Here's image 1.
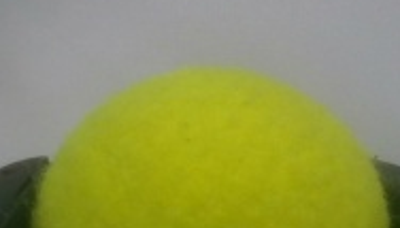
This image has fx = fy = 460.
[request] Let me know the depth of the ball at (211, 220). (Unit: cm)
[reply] Approximately 6.5 cm
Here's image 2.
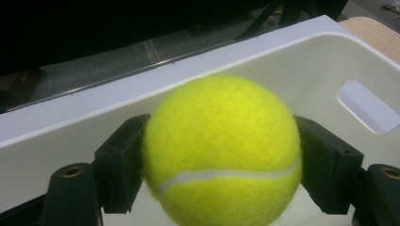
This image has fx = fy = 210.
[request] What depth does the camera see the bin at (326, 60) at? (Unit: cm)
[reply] Approximately 14.6 cm
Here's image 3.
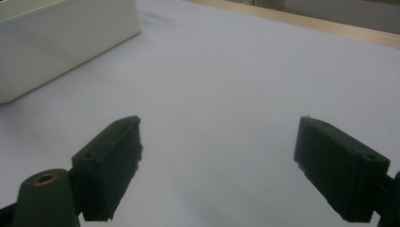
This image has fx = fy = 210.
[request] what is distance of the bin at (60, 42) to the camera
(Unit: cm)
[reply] Approximately 30.2 cm
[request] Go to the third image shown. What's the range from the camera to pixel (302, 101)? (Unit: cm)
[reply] Approximately 25.0 cm
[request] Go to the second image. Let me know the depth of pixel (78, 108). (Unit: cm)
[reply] Approximately 21.9 cm
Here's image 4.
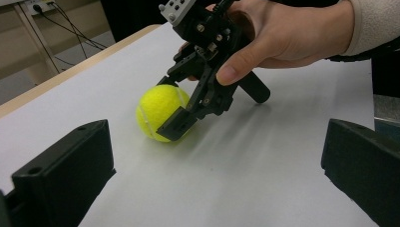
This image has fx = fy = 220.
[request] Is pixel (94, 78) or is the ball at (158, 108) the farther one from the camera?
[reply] Pixel (94, 78)
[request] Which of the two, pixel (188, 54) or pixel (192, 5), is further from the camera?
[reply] Pixel (188, 54)
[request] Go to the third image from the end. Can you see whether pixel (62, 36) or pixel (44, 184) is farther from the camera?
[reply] Pixel (62, 36)
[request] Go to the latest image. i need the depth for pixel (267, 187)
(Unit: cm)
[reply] Approximately 21.1 cm
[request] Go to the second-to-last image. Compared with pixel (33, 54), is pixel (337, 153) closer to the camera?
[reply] Yes
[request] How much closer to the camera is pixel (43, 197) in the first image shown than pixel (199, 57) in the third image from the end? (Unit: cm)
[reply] 18.9 cm
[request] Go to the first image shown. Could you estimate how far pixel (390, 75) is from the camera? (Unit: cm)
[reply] Approximately 17.3 cm
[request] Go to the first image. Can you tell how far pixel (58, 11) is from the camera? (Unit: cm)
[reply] Approximately 18.8 cm
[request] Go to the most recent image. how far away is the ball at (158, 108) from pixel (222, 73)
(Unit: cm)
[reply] Approximately 8.3 cm
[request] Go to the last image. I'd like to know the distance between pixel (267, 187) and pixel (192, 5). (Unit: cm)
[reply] Approximately 18.4 cm
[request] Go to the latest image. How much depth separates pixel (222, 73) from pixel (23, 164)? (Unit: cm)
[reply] Approximately 7.4 cm
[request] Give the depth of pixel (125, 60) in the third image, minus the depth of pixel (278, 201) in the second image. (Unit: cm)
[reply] 27.1 cm
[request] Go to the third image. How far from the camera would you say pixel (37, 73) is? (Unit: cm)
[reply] Approximately 29.6 cm
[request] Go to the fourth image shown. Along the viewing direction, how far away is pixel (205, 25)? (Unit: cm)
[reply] Approximately 19.6 cm
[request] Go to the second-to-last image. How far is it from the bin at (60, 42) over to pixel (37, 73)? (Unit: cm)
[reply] Approximately 5.7 cm
